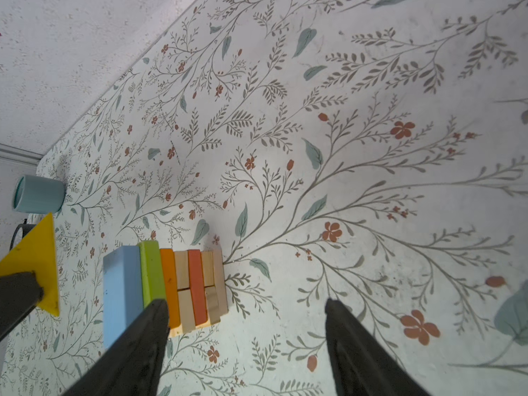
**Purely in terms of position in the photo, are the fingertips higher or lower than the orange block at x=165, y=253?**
lower

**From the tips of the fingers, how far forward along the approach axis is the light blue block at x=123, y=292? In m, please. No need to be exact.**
0.05 m

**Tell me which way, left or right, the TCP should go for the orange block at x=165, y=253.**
left

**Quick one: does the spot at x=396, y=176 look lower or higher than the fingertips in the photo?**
higher

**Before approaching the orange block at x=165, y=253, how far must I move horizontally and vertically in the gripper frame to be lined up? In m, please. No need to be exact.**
left 0.07 m, down 0.06 m

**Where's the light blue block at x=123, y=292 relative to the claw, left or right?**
left

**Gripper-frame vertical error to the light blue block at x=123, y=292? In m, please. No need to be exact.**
down 0.05 m

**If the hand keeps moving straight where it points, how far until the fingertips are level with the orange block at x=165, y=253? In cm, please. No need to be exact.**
9 cm

